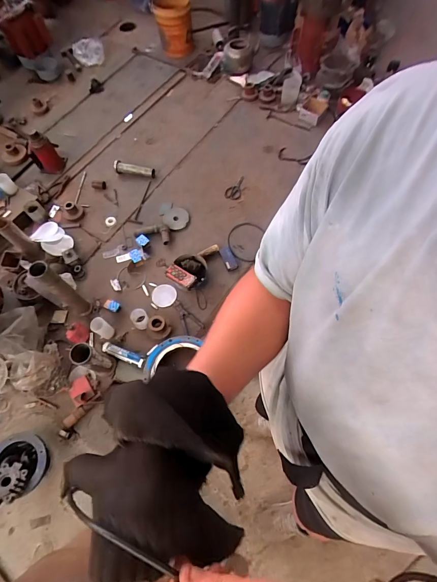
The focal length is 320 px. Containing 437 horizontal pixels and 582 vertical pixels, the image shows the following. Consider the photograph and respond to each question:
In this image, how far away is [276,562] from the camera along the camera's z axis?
1.304 metres

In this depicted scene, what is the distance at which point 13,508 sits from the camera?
1433 mm

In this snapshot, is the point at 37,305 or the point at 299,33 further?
the point at 299,33

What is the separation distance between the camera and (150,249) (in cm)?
203.8

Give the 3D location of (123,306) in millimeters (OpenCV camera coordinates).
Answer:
(-548, 92, 1850)

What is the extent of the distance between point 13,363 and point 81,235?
93.9 centimetres

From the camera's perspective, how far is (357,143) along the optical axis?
258 mm

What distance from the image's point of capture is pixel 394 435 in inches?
11.27

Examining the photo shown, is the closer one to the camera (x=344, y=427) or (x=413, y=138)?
(x=413, y=138)

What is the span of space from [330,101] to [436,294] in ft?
8.681

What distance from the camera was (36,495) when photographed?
1440mm

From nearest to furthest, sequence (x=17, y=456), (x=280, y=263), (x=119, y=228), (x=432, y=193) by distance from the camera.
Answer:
(x=432, y=193), (x=280, y=263), (x=17, y=456), (x=119, y=228)

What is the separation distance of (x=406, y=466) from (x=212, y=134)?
2809 mm

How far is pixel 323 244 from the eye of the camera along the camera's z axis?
30.8cm

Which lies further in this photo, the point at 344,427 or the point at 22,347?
the point at 22,347

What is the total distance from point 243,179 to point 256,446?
174.0 centimetres

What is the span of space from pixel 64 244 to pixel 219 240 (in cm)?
103.1

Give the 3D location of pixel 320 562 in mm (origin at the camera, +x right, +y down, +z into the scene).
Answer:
(414, 1103, 1305)

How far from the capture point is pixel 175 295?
1875 millimetres

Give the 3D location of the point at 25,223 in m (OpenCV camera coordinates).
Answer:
(-1.342, -0.469, 2.239)

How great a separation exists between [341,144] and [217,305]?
1.570 metres

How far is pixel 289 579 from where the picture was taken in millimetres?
1277

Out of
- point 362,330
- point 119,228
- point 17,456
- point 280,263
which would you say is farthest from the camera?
point 119,228
